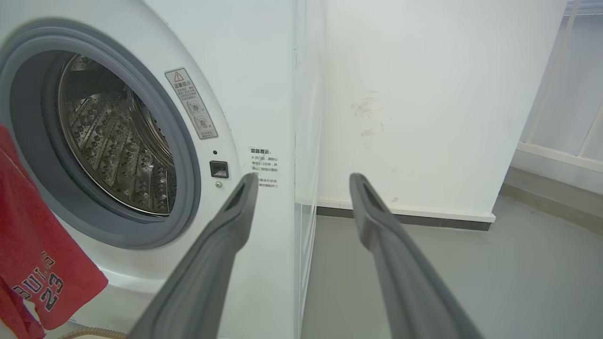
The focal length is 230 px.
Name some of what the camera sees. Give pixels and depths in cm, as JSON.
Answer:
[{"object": "white wall", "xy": [424, 103], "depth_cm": 78.0}]

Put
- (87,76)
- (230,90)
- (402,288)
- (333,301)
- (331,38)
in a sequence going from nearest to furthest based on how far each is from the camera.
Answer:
(402,288) < (230,90) < (87,76) < (333,301) < (331,38)

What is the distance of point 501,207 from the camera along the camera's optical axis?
41.25 inches

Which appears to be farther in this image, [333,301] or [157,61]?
[333,301]

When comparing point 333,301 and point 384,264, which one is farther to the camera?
point 333,301

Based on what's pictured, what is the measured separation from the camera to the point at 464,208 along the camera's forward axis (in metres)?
0.886

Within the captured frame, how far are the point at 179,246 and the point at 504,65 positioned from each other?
1005 mm

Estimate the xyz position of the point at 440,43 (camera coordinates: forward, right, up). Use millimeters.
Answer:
(705, 433, 385)

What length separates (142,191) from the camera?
2.129 ft

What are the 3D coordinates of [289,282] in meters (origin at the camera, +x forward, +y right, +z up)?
(0.337, -0.016, -0.169)

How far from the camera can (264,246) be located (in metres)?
0.313

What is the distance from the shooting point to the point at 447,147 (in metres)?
0.817

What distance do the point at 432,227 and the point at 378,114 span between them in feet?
1.700

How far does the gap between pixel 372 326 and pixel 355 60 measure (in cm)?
78.1

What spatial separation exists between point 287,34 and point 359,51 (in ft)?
2.093

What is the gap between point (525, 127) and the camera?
116.7cm

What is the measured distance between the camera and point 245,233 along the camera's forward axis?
0.088 metres

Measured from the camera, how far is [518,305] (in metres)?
0.619
